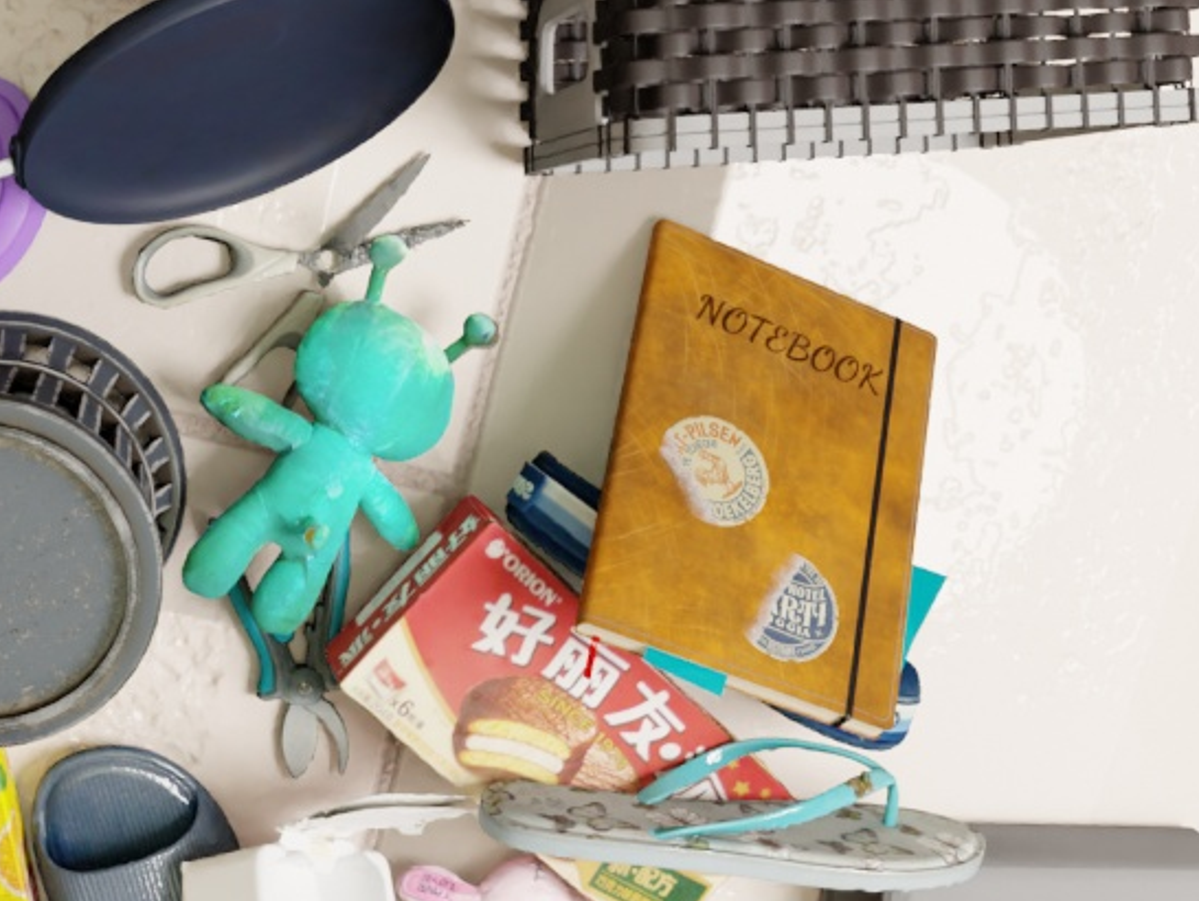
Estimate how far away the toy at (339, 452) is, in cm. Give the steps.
Edges: (184, 586), (490, 318)
Physical size parallel to the image plane ≈ 19.5 cm
Apparent size = √((490 − 184)² + (586 − 318)²) = 407 px
Focal length ≈ 2020 px
Distance from the camera = focal length × physical size / apparent size = 2020 × 19.5 / 407 = 96.8 cm
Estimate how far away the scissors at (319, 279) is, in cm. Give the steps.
Edges: (169, 308), (426, 153)
Physical size parallel to the image plane ≈ 14.5 cm
Apparent size = √((426 − 169)² + (308 − 153)²) = 300 px
Distance from the camera = focal length × physical size / apparent size = 2020 × 14.5 / 300 = 97.6 cm
